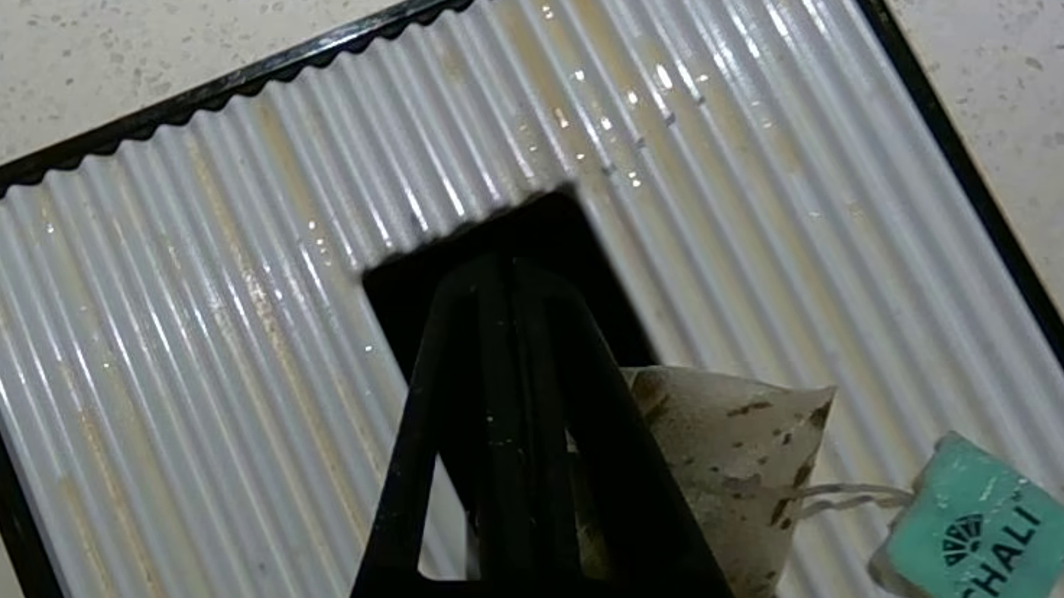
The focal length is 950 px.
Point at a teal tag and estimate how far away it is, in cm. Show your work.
Position in the image: (985, 533)
Edge pixels: (911, 506), (1050, 590)
Size in the image = sqrt((1050 - 911)**2 + (590 - 506)**2) = 162 px
Actual size ~ 1.9 cm
Distance from the camera = focal length * actual size / size in the image = 950 * 1.9 / 162 = 11.1 cm
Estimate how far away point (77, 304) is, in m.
0.121
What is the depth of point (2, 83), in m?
0.278
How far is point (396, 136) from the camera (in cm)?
12.3
